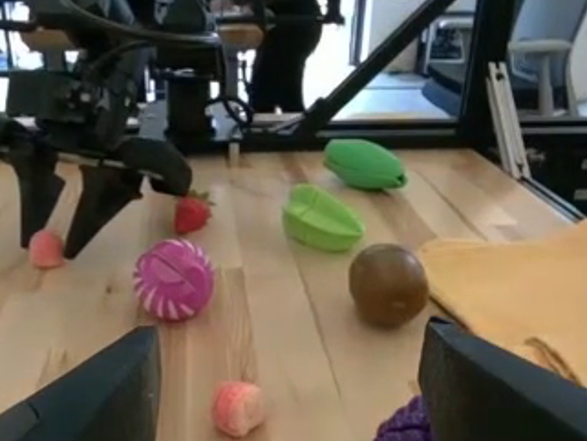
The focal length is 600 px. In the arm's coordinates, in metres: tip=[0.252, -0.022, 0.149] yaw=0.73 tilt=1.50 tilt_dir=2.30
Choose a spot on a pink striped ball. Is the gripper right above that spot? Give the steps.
Pink striped ball: at (174, 268)
Going straight down, the gripper lands: below the image
Gap right in the image ≈ -0.045 m
Gap up in the image ≈ 0.260 m
Image right, in the arm's axes = (cos(yaw), sin(yaw)) = (cos(0.73), sin(0.73)) = (0.745, 0.667)
Image up, in the arm's axes = (-sin(yaw), cos(yaw)) = (-0.667, 0.745)
Move = gap right · image right + gap up · image up = -0.045 · (0.745, 0.667) + 0.260 · (-0.667, 0.745) = (-0.207, 0.164) m
Target = tip + move = (0.252, -0.022) + (-0.207, 0.164) = (0.045, 0.142) m
Distance to move = √((-0.207)² + 0.164²) = 0.264 m
Lined up (within 0.02 m)? 0.264 ≥ 0.02, so no
